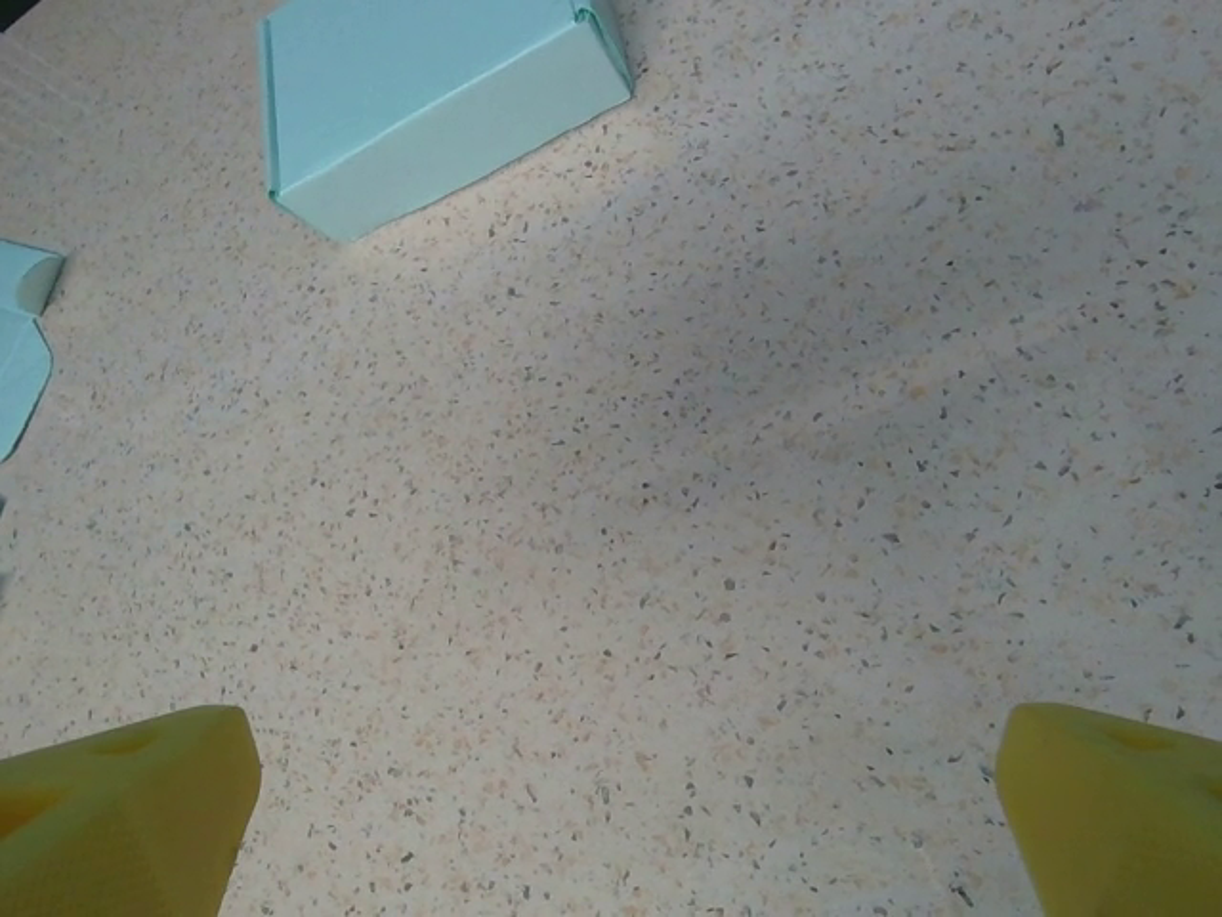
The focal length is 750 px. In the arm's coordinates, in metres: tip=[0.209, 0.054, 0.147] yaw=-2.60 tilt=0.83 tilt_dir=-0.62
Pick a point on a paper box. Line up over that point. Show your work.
Paper box: pixel (396, 100)
Going straight down, the gripper lands at: (817, 707)
Offset right in the picture ≈ -0.132 m
Offset up in the picture ≈ 0.224 m
Picture right, in the arm's axes = (cos(yaw), sin(yaw)) = (cos(-2.60), sin(-2.60)) = (-0.857, -0.516)
Picture up, in the arm's axes = (-sin(yaw), cos(yaw)) = (0.516, -0.857)
Move = offset right × picture right + offset up × picture up = -0.132 × (-0.857, -0.516) + 0.224 × (0.516, -0.857) = (0.229, -0.124) m
Target = tip + move = (0.209, 0.054) + (0.229, -0.124) = (0.438, -0.070) m
Distance to move = √(0.229² + (-0.124)²) = 0.260 m
Already lined up (within 0.02 m)? 0.260 ≥ 0.02, so no
